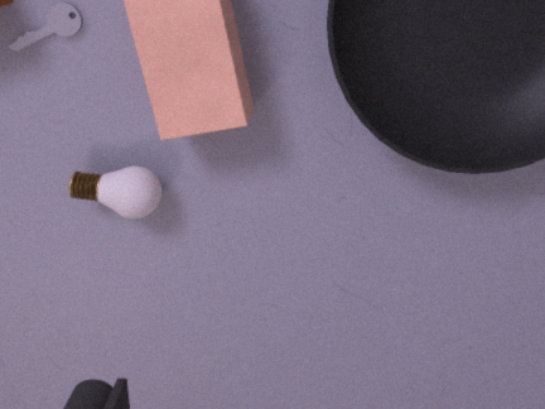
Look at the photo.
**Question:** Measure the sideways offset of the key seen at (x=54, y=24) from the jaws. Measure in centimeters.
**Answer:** left 15.7 centimeters

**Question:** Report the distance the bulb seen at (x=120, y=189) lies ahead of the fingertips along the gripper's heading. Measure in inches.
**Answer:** 8.6 inches

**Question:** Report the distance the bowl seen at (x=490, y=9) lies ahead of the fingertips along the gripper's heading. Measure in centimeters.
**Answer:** 24.3 centimeters

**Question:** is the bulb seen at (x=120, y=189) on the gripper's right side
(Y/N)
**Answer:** N

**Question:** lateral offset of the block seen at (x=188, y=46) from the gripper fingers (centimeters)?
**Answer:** left 7.5 centimeters

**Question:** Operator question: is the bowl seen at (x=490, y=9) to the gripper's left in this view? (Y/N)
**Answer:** N

